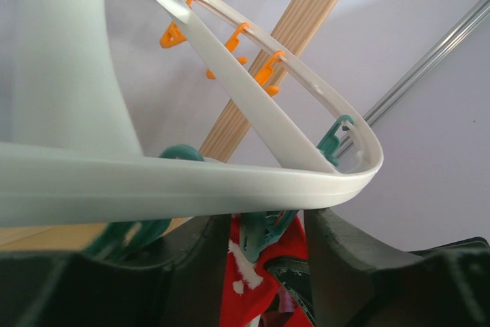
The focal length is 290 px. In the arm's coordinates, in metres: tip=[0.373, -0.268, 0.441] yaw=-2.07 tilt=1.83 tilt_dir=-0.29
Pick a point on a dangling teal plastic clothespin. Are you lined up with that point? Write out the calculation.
Dangling teal plastic clothespin: at (263, 227)
Spot straight below the gripper: (267, 199)
Offset right in the image: about 0.001 m
Offset up in the image: about -0.015 m
Image right, in the arm's axes = (cos(yaw), sin(yaw)) = (cos(-2.07), sin(-2.07)) = (-0.479, -0.878)
Image up, in the arm's axes = (-sin(yaw), cos(yaw)) = (0.878, -0.479)
Move = offset right * image right + offset up * image up = 0.001 * (-0.479, -0.878) + (-0.015) * (0.878, -0.479) = (-0.014, 0.006) m
New position = tip + move = (0.373, -0.268) + (-0.014, 0.006) = (0.359, -0.262) m
Distance to move = sqrt((-0.014)^2 + 0.006^2) = 0.015 m
Lined up (within 0.02 m)? 0.015 < 0.02, so yes
